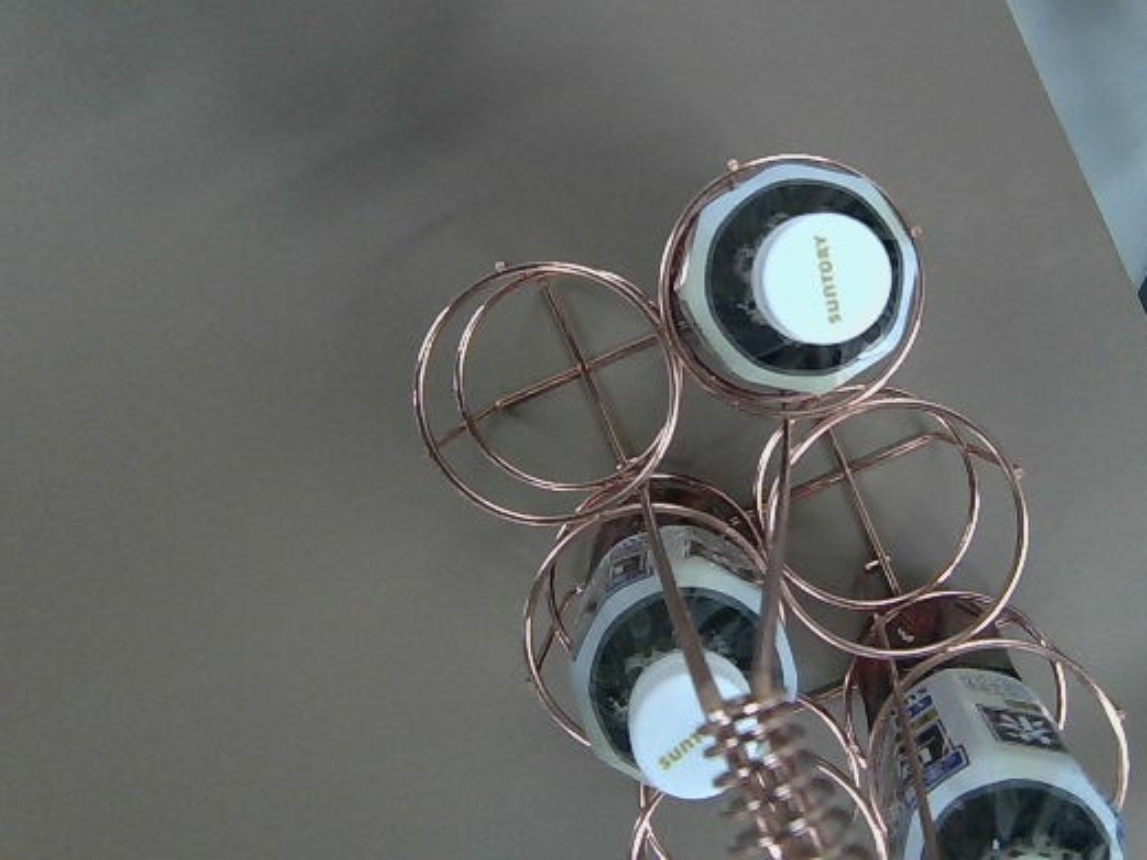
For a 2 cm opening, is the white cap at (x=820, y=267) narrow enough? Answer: no
